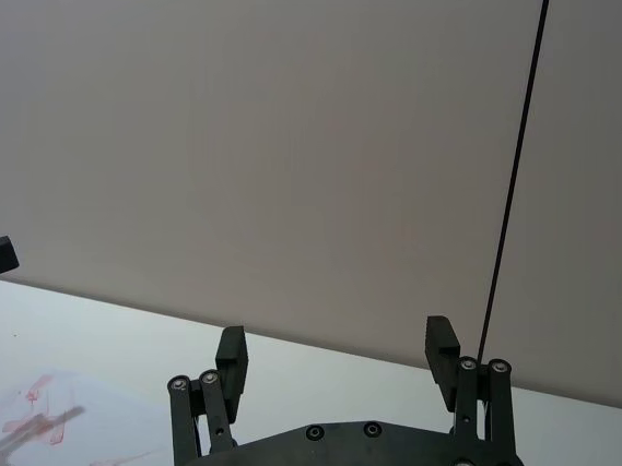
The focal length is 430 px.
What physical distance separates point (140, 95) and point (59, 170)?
0.532 feet

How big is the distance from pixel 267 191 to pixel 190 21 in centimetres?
17.0

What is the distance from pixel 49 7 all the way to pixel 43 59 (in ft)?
0.181

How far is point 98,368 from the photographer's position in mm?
457

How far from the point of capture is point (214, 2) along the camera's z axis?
14.65 inches

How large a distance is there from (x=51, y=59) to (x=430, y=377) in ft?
1.690

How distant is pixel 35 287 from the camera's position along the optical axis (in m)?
0.605

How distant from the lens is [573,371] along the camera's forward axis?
1.333 feet

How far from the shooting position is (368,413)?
0.406 metres

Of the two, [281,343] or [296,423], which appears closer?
[296,423]

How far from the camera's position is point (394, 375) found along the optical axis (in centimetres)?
44.6

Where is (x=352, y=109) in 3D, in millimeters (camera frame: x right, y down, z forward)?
(37, -108, 372)

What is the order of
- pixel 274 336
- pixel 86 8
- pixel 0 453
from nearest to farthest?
pixel 0 453, pixel 86 8, pixel 274 336

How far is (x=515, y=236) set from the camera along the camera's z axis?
14.62 inches

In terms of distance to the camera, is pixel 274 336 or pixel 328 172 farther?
pixel 274 336

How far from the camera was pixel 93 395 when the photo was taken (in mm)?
423

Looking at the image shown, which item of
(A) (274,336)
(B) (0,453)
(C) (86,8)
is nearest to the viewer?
(B) (0,453)

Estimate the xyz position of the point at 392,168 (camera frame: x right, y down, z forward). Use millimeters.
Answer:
(74, -58, 382)

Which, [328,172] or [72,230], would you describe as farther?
[72,230]

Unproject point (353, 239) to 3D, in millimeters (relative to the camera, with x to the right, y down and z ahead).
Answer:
(43, 6, 425)

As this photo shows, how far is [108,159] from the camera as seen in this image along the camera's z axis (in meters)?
0.483

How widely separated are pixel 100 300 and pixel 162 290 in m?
0.106

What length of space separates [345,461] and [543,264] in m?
0.342
